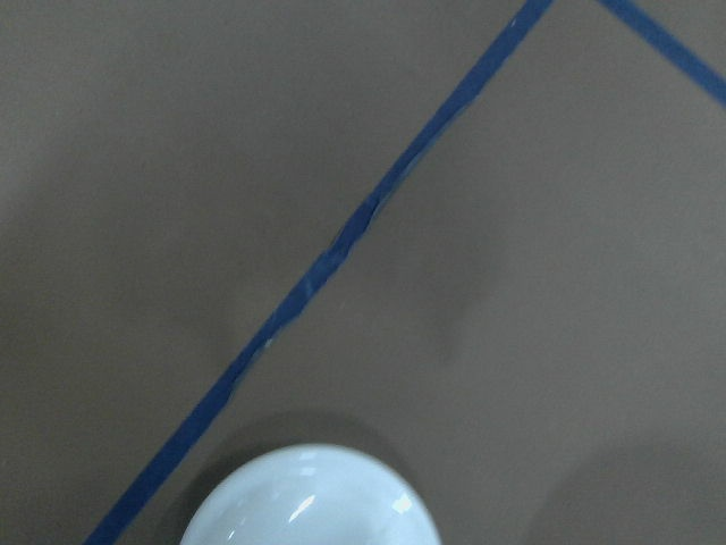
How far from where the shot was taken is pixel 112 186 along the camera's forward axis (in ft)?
0.73

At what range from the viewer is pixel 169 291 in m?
0.22

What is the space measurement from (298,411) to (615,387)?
13.5 cm

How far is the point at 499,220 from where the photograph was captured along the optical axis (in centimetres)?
22.7

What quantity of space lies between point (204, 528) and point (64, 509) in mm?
60

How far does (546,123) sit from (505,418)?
0.13m

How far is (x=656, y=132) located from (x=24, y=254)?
27.7 centimetres

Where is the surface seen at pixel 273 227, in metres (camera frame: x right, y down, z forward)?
(-0.038, -0.020, 0.224)

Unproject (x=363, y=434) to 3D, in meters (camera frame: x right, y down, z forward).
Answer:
(0.000, 0.067, 0.221)

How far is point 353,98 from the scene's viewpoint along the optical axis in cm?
22.8

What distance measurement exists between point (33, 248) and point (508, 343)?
20.5cm

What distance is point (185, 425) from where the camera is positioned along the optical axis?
219mm

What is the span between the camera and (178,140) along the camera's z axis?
0.23 metres

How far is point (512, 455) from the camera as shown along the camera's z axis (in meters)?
0.22

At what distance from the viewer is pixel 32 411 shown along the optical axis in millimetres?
217

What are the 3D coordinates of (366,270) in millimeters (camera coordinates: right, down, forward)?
(2, -2, 224)

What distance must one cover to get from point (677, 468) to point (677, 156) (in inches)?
5.32

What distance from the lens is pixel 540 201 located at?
228 millimetres
